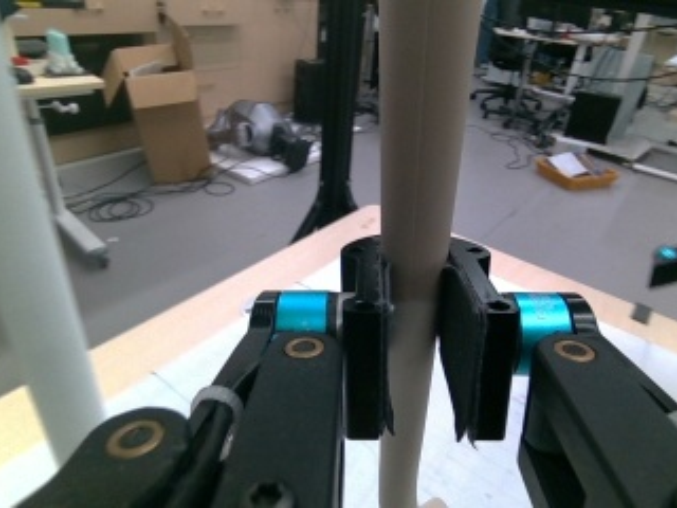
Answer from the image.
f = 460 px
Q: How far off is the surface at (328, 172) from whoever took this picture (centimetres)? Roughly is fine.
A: 148 cm.
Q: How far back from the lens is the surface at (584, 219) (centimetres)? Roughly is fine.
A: 225 cm.
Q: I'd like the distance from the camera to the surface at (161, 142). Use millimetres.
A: 2167 mm.
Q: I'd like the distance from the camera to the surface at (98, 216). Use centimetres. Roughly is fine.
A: 199 cm.
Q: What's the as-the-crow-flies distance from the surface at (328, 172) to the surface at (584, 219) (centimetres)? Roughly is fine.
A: 150 cm.
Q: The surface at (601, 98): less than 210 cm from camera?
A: No.
